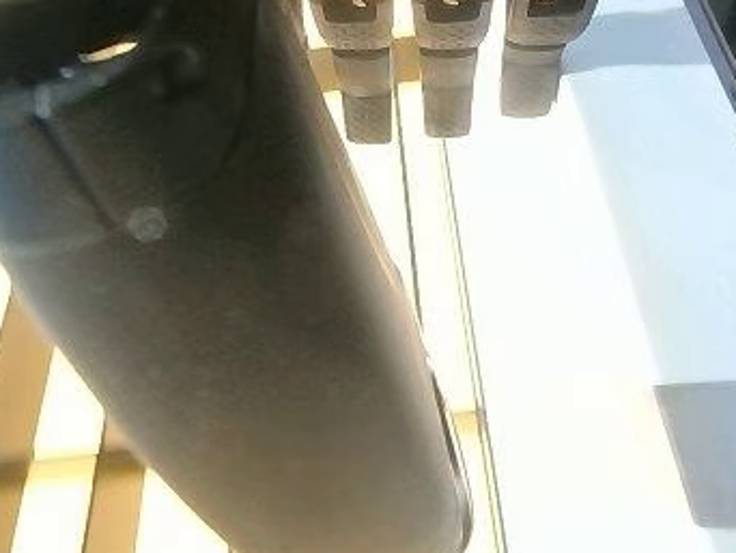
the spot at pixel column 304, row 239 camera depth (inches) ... 2.3
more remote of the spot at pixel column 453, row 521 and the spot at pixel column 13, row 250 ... spot at pixel column 453, row 521
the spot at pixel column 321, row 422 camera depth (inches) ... 2.6
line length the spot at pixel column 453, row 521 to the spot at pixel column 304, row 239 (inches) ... 2.1
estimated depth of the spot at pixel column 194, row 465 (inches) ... 2.8
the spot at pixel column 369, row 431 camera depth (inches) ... 2.7
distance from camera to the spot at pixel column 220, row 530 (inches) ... 3.2
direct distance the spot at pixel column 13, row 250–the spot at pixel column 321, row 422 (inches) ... 1.2
